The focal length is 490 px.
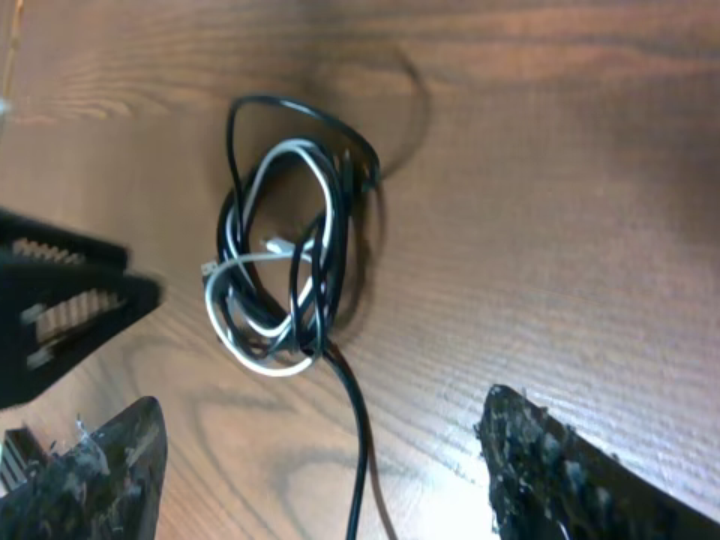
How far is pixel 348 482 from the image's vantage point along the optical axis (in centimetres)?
24.9

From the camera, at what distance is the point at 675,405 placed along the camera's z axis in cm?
17.0

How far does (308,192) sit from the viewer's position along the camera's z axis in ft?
0.942

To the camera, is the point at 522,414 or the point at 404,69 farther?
the point at 404,69

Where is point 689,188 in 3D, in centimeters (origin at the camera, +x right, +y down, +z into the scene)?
(10.9, -2.7, 17.3)

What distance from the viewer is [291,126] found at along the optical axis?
0.989 feet

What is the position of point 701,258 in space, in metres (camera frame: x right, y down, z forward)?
(0.110, -0.004, 0.169)

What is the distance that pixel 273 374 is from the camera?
0.950 feet

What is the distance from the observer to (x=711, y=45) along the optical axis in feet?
0.568

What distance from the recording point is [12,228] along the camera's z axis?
0.715 feet

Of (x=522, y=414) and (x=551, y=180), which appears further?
(x=551, y=180)

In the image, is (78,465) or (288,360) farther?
(288,360)

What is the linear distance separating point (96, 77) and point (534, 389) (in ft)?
1.823

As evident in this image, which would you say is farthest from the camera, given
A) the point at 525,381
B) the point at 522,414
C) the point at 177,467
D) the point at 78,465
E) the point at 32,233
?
the point at 177,467

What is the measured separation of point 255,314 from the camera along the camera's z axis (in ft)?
0.970

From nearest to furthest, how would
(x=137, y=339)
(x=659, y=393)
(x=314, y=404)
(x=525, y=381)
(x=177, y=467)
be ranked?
(x=659, y=393)
(x=525, y=381)
(x=314, y=404)
(x=177, y=467)
(x=137, y=339)

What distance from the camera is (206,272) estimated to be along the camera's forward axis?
33.7 cm

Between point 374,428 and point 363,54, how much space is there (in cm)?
19.9

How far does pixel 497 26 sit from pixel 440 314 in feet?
0.429

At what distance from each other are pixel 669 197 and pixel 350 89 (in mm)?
167

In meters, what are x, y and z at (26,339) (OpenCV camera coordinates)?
(-0.135, 0.028, 0.183)

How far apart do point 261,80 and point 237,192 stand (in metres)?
0.081

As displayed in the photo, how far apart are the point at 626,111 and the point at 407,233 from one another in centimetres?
10.0
